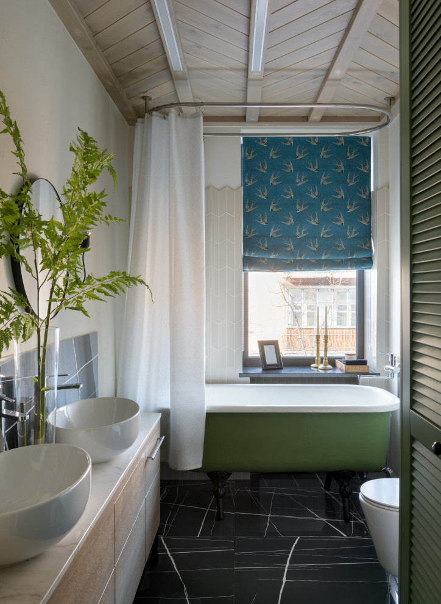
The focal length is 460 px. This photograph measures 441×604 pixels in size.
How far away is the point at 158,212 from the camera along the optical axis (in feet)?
9.68

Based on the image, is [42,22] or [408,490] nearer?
[408,490]

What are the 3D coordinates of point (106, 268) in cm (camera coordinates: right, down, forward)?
(-71, -21, 289)

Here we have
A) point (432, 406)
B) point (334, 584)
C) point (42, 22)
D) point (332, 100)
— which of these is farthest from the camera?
point (332, 100)

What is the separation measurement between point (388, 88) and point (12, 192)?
2.55 m

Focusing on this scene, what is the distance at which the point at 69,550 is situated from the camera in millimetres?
1210

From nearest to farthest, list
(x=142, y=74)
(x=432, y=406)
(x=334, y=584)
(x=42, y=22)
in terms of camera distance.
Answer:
1. (x=432, y=406)
2. (x=42, y=22)
3. (x=334, y=584)
4. (x=142, y=74)

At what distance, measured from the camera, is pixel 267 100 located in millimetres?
3248

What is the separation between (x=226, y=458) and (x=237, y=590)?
82 cm

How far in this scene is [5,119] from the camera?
1251mm

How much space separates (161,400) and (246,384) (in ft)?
2.62

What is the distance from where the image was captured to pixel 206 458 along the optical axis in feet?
9.66

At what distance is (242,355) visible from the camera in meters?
3.62

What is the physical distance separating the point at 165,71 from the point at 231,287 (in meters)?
1.59

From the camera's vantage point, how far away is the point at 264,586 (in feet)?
7.40

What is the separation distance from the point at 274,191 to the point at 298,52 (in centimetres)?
124

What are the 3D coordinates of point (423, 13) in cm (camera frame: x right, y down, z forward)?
(55, -79, 126)

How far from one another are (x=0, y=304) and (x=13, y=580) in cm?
72

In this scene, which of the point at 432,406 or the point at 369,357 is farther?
the point at 369,357

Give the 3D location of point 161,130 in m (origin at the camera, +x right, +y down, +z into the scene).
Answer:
(-0.38, -1.09, 2.93)

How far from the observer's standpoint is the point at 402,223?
142 centimetres

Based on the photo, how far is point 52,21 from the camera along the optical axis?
2.01 metres

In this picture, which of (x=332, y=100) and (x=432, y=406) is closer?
(x=432, y=406)
